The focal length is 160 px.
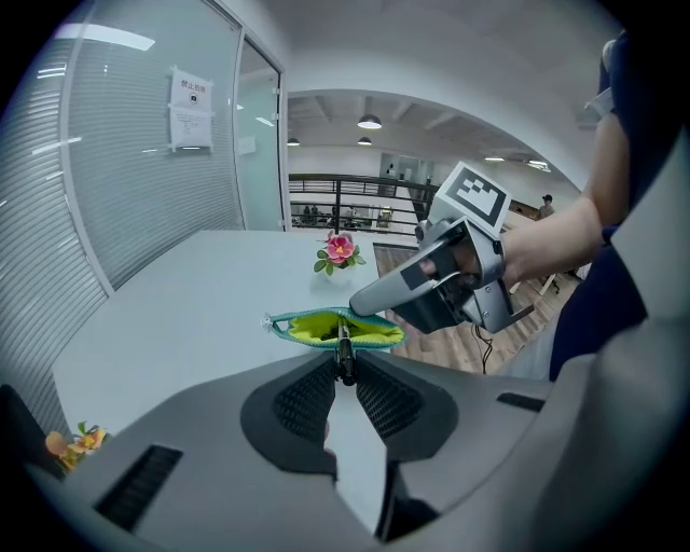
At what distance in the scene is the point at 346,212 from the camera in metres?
2.806

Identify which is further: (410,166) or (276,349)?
(410,166)

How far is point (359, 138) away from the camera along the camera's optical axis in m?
3.738

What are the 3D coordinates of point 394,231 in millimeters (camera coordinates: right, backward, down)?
(901, -2786, -728)

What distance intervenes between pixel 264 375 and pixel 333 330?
0.118 metres

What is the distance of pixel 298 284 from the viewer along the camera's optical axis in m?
0.443

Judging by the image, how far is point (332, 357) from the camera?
0.310ft

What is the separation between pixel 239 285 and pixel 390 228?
109.99 inches

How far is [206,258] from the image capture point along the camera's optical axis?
1.741 ft

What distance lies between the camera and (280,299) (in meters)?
0.390

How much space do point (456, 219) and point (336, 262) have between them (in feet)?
0.874

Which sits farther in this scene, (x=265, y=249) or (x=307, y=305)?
(x=265, y=249)

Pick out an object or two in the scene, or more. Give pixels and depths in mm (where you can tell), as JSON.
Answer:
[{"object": "pencil pouch", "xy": [322, 328], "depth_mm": 173}, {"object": "dark pen", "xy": [343, 346]}]

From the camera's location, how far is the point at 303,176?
88.72 inches

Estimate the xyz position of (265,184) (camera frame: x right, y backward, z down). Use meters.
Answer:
(-1.002, -1.835, -1.124)

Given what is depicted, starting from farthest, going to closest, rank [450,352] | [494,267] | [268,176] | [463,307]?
1. [268,176]
2. [450,352]
3. [463,307]
4. [494,267]

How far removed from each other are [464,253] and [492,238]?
0.029 meters

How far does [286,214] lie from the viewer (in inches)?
86.12
